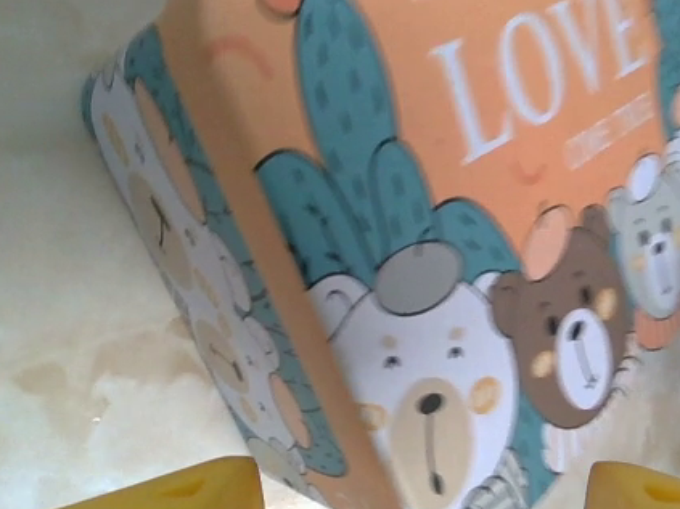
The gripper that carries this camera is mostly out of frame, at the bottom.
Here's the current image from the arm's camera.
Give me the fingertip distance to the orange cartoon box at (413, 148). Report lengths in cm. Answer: Around 6.3 cm
